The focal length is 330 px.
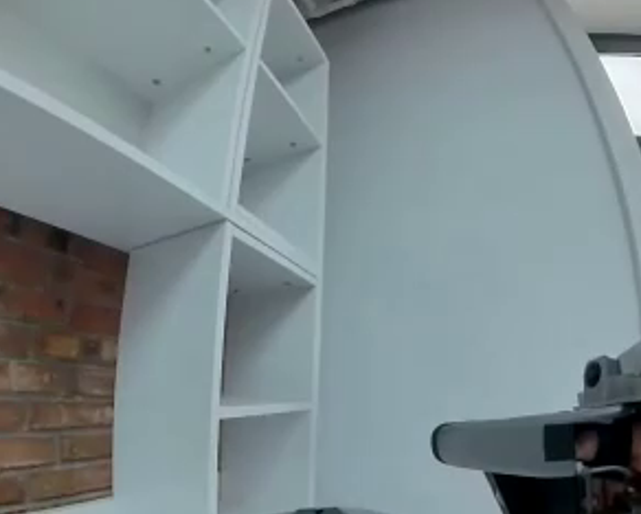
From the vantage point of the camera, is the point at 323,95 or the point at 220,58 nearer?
the point at 220,58

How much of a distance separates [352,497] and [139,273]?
800 millimetres

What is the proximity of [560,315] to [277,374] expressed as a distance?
0.717m

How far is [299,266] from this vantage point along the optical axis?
627mm

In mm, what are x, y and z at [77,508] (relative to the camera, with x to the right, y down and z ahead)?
(-379, 359, 336)

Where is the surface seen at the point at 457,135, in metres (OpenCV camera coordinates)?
(0.432, -0.403, 1.045)

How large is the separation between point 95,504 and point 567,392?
1.026 m

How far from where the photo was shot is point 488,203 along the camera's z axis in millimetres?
923

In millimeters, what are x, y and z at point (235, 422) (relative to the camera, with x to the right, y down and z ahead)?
(-186, 354, 641)

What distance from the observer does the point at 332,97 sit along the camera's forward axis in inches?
53.33

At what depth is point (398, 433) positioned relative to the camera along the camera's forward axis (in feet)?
2.576

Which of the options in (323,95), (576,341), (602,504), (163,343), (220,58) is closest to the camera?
(602,504)

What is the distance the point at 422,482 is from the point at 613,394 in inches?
29.77

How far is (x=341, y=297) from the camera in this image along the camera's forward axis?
1.011 m

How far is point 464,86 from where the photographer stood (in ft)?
3.633

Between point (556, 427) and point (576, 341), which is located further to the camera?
point (576, 341)

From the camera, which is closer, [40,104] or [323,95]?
[40,104]

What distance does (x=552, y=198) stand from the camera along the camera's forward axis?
0.853 meters

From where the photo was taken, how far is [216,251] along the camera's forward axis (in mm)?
440

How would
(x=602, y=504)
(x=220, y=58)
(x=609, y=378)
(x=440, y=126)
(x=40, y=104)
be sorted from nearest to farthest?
1. (x=602, y=504)
2. (x=609, y=378)
3. (x=40, y=104)
4. (x=220, y=58)
5. (x=440, y=126)

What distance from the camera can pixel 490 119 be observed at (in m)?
1.020

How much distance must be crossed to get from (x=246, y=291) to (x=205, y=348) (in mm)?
331

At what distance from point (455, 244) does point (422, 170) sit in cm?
27.8
